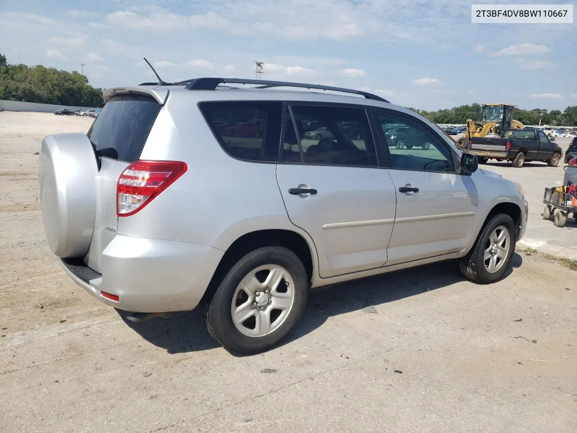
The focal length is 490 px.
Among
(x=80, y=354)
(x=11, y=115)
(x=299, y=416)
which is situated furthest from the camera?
(x=11, y=115)

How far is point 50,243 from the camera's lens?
350 centimetres

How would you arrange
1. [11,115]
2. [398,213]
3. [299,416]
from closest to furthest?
1. [299,416]
2. [398,213]
3. [11,115]

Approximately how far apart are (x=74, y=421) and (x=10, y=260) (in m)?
3.16

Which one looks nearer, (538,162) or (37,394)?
(37,394)

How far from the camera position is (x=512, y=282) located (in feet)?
17.8

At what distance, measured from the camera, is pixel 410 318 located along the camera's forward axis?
432 centimetres

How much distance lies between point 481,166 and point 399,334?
19.4 metres

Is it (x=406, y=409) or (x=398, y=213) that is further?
(x=398, y=213)

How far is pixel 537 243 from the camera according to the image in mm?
7207

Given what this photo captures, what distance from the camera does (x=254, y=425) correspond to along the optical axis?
2.75 m

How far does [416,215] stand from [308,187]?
4.08 feet

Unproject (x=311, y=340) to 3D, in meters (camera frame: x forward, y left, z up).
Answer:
(3.82, -0.18, -0.97)

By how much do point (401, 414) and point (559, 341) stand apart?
190 centimetres

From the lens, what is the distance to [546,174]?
1909 cm

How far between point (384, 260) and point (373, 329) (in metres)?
0.60

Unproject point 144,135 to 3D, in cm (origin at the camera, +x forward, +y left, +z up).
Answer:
(312, 92, 52)

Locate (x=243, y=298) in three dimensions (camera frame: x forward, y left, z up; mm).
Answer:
(3480, 324, -586)

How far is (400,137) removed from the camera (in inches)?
176

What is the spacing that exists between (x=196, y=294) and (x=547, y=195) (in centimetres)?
809

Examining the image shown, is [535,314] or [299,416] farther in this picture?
[535,314]

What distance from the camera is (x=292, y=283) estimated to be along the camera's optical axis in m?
3.65

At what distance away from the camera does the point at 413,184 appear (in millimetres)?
4281
